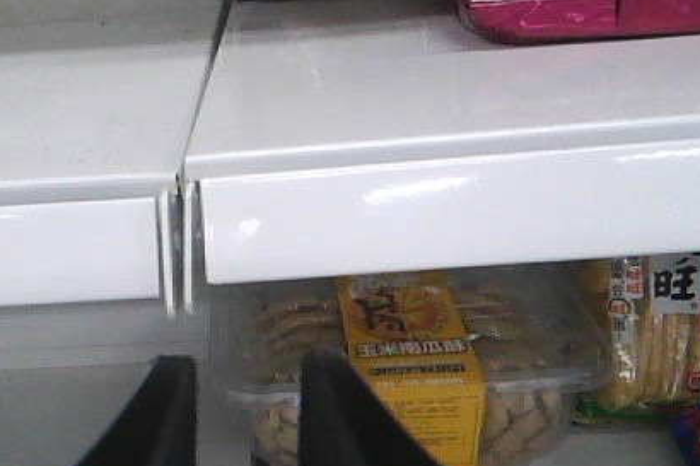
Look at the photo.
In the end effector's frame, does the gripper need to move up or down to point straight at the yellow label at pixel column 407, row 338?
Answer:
down
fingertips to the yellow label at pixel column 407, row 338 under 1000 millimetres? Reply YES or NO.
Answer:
YES
